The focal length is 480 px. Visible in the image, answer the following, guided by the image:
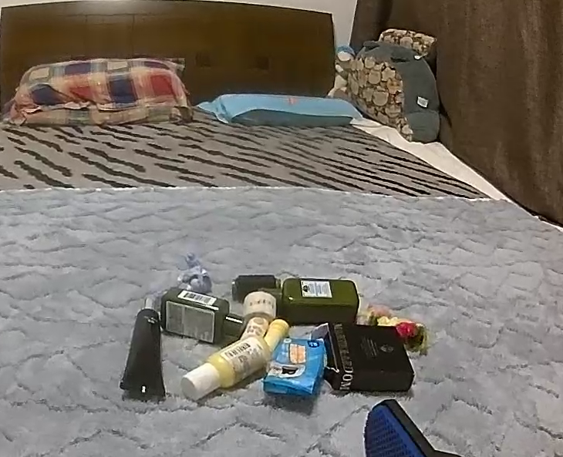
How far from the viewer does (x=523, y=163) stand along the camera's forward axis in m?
1.227

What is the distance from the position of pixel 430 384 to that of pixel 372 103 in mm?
1693

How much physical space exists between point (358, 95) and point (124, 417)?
6.195 feet

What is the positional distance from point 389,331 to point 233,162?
791 millimetres

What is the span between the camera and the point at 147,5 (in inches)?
71.69

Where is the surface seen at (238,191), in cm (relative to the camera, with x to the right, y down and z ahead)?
(-7.9, -7.0, 89.2)

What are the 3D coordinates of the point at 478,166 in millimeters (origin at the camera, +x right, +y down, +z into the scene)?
(643, -205, 1440)

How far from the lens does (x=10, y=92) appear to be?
171.4 centimetres

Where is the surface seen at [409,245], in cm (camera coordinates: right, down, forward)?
(20.5, 2.4, 74.0)

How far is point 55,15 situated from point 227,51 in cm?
75.7

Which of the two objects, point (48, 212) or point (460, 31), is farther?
point (460, 31)

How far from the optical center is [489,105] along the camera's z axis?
1.379 meters

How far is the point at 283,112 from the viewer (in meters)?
1.717

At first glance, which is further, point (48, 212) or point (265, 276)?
point (48, 212)

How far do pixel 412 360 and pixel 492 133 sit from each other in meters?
1.154

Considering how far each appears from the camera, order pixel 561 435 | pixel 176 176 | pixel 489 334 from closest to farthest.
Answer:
pixel 561 435
pixel 489 334
pixel 176 176

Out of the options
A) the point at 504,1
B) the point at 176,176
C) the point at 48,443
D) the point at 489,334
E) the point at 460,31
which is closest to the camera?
the point at 48,443

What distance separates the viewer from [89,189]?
2.731 feet

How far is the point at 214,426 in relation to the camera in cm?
33.5

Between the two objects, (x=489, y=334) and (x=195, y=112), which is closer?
(x=489, y=334)

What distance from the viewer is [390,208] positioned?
0.912m

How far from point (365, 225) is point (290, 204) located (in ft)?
0.477

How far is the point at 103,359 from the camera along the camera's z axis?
389mm
